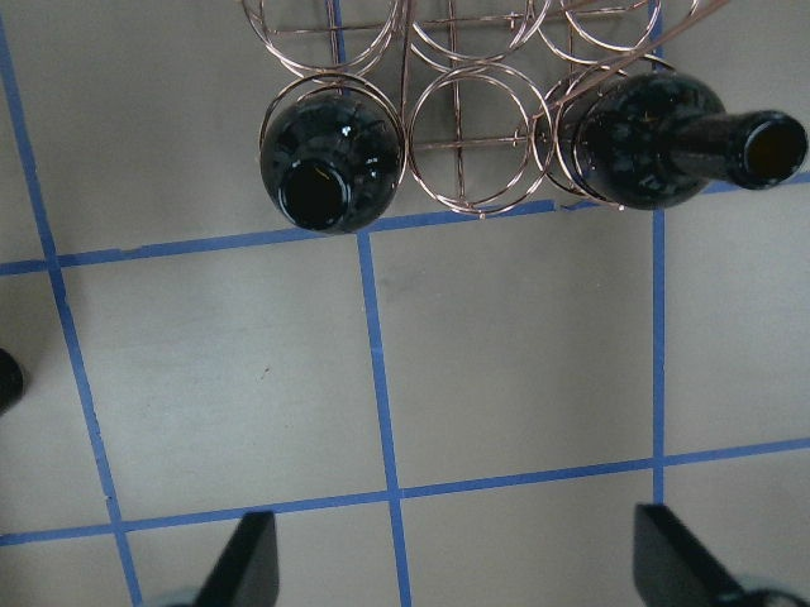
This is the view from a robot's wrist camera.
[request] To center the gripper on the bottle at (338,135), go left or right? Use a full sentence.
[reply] Compared with the jaws, the bottle at (338,135) is off to the left.
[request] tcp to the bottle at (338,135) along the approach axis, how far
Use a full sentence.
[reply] For the fingertips to be even with the bottle at (338,135), the arm must advance 12.2 centimetres.
